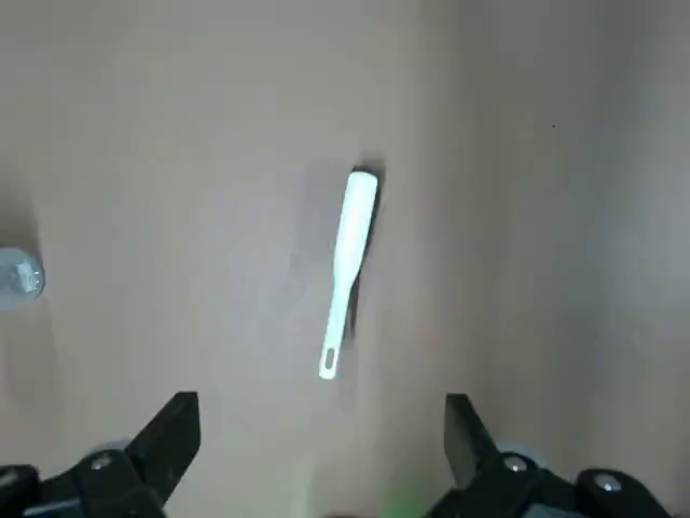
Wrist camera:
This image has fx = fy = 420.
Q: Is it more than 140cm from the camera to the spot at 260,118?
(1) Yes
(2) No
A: (2) No
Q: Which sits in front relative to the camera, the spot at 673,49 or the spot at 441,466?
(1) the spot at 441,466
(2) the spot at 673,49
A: (2) the spot at 673,49
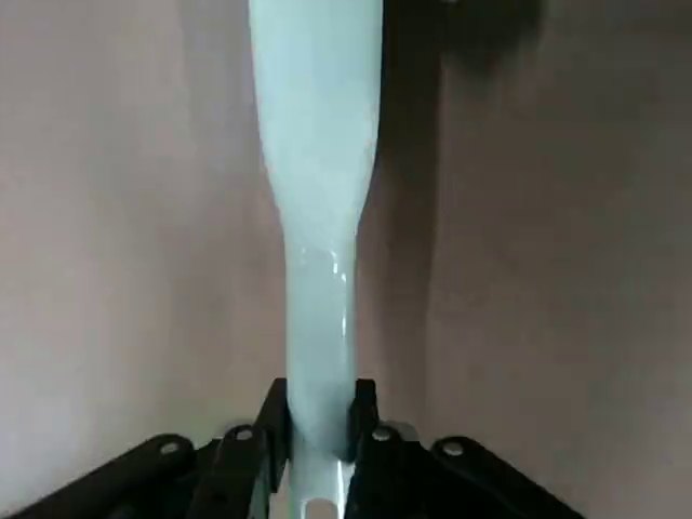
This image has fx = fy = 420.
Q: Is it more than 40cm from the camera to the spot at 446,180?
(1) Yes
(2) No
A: (2) No
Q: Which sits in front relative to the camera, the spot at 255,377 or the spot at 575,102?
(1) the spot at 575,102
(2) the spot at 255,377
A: (1) the spot at 575,102
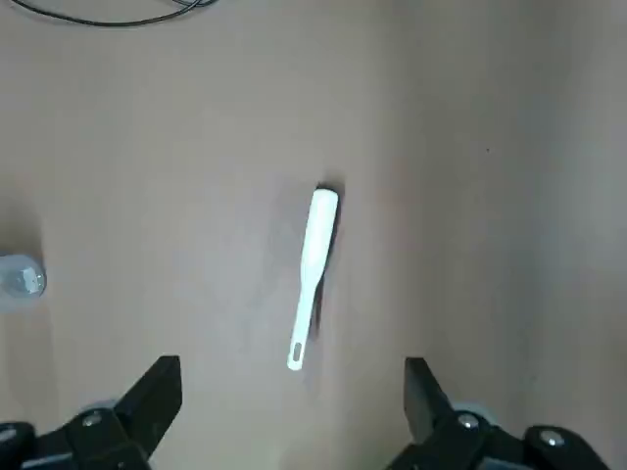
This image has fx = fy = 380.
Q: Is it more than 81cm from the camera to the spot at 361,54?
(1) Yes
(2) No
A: (2) No
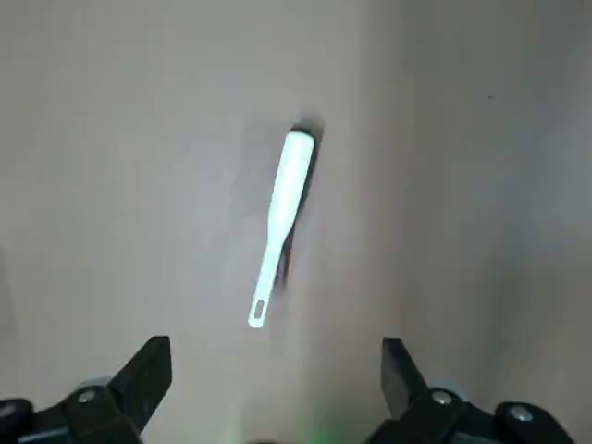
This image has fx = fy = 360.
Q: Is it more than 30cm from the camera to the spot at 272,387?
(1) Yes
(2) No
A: (1) Yes
